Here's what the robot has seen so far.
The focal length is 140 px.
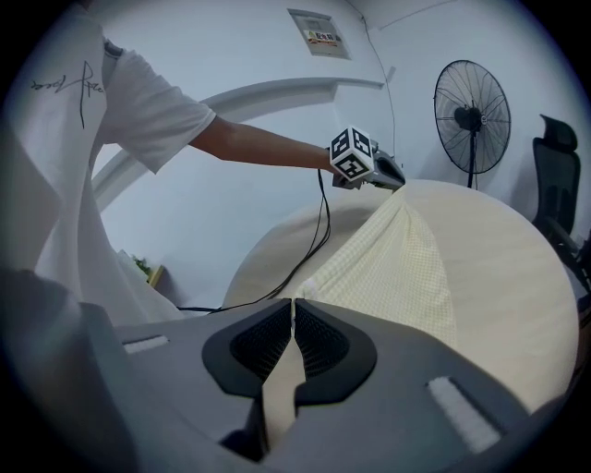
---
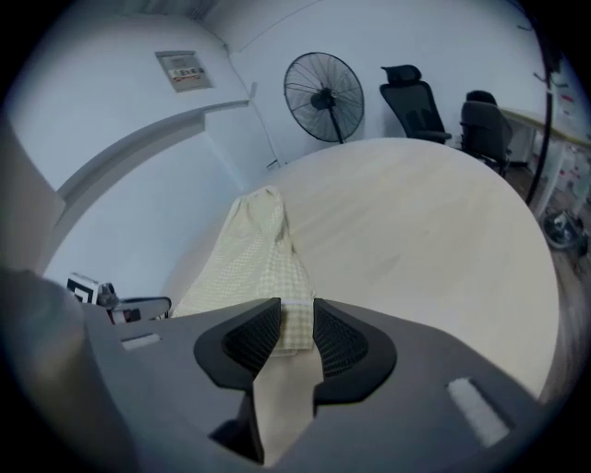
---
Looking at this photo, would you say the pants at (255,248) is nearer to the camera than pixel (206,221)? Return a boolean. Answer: True
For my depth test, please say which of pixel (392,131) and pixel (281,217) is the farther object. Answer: Pixel (392,131).
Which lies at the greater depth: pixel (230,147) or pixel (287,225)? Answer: Pixel (230,147).
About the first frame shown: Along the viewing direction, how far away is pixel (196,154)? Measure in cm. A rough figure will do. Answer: Around 69 centimetres.
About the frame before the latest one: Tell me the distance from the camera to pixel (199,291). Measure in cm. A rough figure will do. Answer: Around 100 centimetres.
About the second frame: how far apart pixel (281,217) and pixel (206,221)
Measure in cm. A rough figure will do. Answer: Around 102 centimetres.
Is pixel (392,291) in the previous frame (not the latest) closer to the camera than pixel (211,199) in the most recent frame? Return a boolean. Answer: True
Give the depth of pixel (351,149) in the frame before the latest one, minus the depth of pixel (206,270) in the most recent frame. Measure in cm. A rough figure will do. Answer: -4 centimetres.
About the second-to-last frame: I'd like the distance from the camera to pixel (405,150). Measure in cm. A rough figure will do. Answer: Around 111 centimetres.
